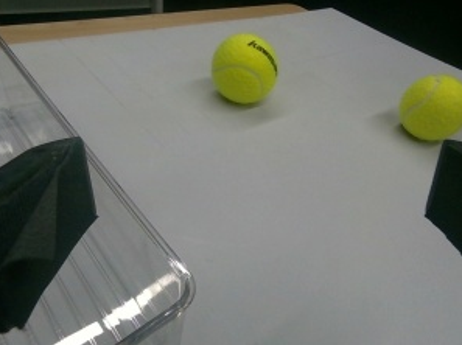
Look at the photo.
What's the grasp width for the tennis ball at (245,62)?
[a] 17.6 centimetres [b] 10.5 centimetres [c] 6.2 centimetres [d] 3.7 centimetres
c
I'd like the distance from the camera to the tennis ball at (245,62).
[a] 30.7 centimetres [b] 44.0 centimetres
a
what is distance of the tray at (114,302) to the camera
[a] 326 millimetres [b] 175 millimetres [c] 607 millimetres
b
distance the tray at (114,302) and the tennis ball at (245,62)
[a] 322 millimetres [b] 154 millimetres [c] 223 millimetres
c
